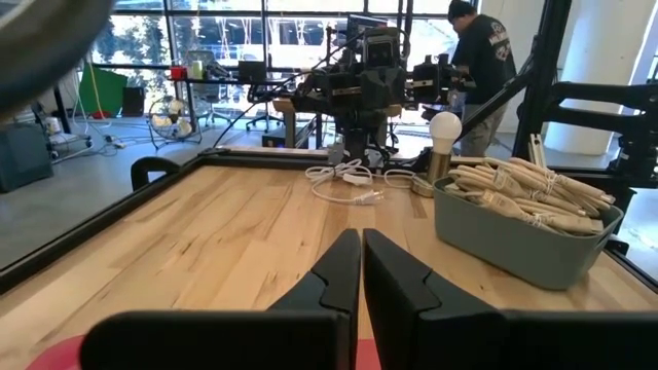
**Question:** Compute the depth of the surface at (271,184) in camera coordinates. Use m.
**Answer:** That's 0.690 m.

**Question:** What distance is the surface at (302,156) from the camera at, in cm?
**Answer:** Close to 82.9 cm.

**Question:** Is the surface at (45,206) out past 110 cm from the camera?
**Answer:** Yes

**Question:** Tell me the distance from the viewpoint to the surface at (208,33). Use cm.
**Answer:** The camera is 433.9 cm from the surface at (208,33).

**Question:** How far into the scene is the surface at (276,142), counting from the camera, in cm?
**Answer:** It's about 278.6 cm away.

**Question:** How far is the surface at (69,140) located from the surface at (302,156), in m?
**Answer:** Best guess: 4.149 m.

